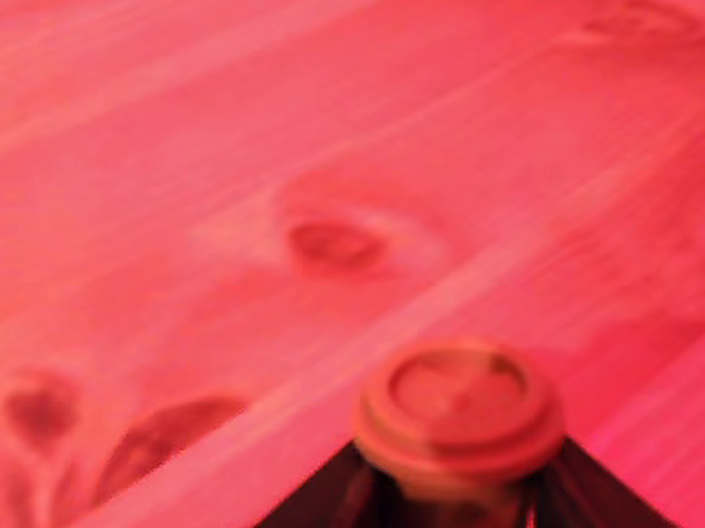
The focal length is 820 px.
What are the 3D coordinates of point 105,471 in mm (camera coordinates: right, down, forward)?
(-46, 39, 158)

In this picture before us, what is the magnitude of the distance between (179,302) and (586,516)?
0.11 meters

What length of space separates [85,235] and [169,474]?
67 mm

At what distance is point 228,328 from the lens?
18.1 cm

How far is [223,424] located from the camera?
0.17 meters

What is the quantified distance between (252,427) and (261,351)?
18 mm

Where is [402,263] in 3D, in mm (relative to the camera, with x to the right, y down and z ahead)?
(12, 0, 195)

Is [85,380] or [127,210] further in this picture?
[127,210]

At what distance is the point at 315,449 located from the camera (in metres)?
0.16

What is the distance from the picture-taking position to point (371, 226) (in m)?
0.20

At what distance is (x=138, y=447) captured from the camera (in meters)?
0.16

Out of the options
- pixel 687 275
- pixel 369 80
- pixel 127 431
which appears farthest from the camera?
pixel 369 80

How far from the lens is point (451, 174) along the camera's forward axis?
21.6cm

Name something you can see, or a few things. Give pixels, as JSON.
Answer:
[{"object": "reddish wooden table", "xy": [201, 94]}, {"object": "small brown coffee capsule", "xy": [456, 409]}]

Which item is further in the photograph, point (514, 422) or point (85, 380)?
point (85, 380)

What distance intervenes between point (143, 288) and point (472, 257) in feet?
0.25

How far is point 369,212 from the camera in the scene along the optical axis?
0.20m

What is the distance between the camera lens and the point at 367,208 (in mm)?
206
